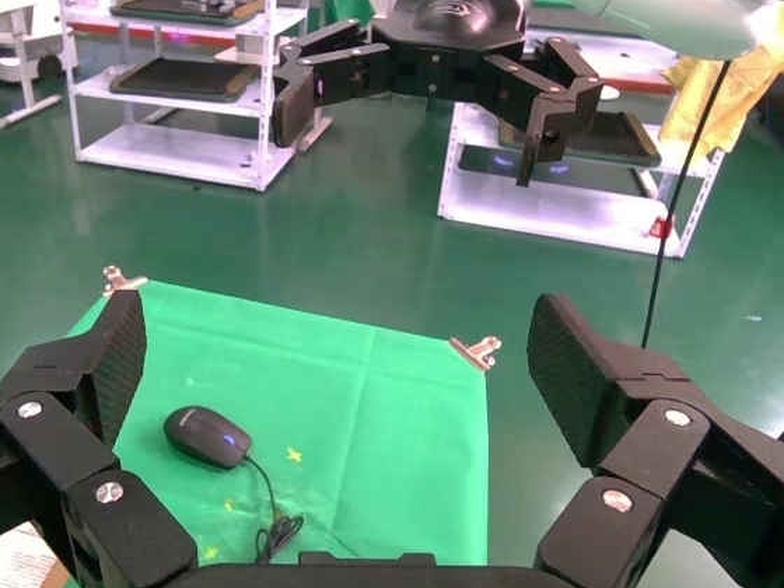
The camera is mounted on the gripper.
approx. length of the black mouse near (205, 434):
3.9 in
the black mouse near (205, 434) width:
2.2 in
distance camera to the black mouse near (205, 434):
27.0 in
